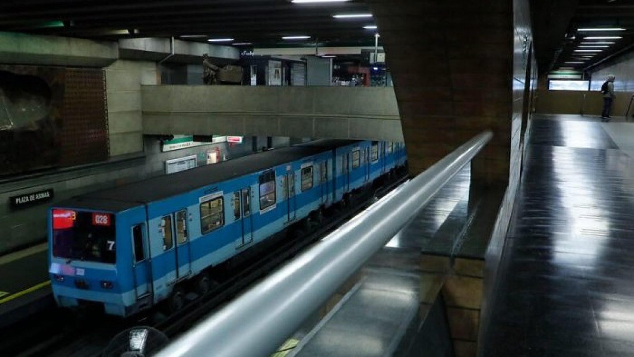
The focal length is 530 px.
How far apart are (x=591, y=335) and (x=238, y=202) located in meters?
8.61

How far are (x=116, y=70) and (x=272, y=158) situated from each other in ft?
25.5

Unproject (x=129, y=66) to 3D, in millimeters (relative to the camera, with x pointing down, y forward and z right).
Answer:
(-3970, 18578, -6616)

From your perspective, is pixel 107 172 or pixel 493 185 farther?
pixel 107 172

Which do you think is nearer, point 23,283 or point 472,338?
point 472,338

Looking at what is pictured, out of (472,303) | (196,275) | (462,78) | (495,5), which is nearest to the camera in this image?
(472,303)

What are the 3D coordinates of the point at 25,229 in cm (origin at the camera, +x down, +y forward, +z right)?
(138, 1430, -791)

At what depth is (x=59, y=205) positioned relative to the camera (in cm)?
875

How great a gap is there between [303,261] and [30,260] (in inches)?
554

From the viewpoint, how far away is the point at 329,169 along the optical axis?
1588cm

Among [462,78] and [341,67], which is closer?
[462,78]

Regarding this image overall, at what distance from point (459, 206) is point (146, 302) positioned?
7.19 m

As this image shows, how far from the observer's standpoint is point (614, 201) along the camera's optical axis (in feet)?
22.4

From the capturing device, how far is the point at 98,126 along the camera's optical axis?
17031 mm

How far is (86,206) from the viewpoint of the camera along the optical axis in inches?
337

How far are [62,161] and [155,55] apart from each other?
5.73 meters

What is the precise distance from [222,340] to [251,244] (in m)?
11.1

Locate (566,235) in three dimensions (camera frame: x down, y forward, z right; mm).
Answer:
(559, 5207, 2474)

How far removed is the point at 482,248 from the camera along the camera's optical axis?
2.76 meters

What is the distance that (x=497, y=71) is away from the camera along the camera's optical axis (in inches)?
206

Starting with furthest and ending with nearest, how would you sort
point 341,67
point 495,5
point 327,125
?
1. point 341,67
2. point 327,125
3. point 495,5

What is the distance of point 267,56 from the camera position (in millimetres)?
25062

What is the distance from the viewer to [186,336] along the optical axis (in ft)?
2.11
